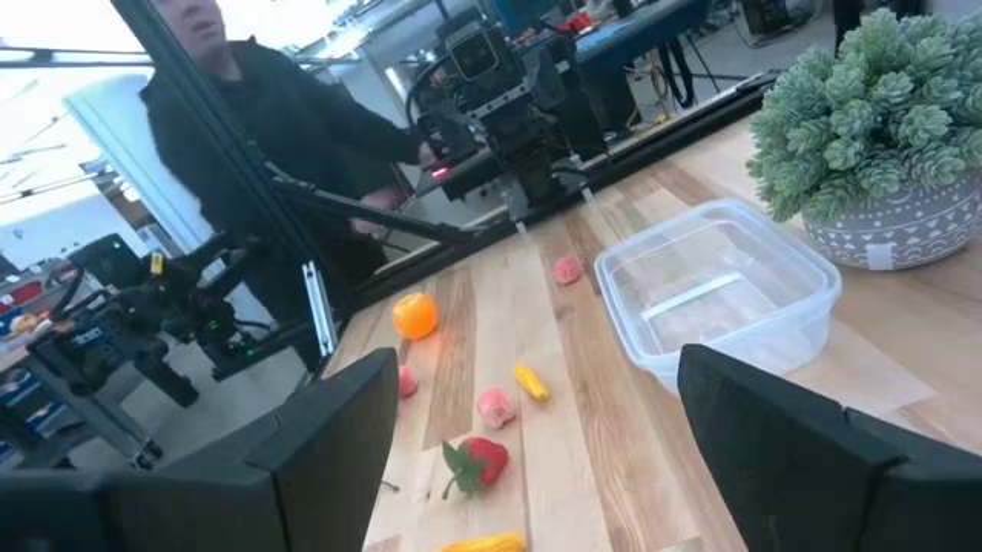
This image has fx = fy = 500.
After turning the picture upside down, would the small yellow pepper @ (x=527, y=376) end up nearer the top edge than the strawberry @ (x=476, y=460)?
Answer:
no
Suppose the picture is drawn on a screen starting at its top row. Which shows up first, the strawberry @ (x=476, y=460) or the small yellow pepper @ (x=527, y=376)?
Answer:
the small yellow pepper
